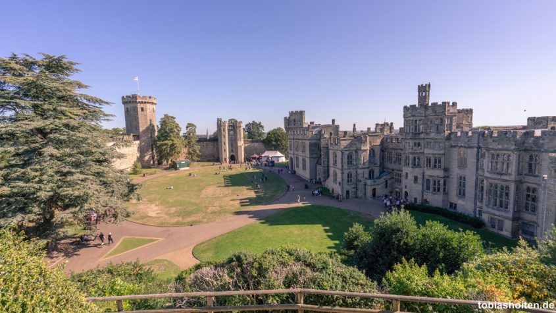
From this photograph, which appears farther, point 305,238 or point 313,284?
point 305,238

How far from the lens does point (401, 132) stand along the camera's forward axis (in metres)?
39.9

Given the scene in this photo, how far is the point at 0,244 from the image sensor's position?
7176mm

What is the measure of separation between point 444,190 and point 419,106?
35.6 feet

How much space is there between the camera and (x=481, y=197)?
26.3 m

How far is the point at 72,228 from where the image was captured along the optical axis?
21125mm

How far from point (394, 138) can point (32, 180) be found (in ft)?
135

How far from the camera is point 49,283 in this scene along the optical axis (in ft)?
21.3

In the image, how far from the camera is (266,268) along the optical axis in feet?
33.6

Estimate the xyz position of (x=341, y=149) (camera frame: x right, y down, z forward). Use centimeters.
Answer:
(972, -100, 3769)

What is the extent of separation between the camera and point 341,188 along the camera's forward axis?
38000 millimetres

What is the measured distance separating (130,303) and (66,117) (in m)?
19.3

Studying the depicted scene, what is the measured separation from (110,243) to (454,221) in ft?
120

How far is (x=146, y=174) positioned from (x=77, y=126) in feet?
140

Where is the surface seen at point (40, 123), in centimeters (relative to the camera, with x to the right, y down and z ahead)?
(-1820, -252, 1897)

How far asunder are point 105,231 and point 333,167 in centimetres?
3185

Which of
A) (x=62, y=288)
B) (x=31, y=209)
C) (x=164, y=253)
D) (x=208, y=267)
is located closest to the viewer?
(x=62, y=288)

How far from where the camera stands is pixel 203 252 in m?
22.6

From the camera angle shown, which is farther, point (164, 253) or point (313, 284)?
point (164, 253)

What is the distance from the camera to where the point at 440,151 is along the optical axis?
3014cm

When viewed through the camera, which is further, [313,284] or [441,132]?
[441,132]

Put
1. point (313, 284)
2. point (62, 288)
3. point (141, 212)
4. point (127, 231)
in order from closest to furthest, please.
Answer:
point (62, 288) → point (313, 284) → point (127, 231) → point (141, 212)

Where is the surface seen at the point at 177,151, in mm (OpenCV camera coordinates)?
(-27797, -1280, 68812)
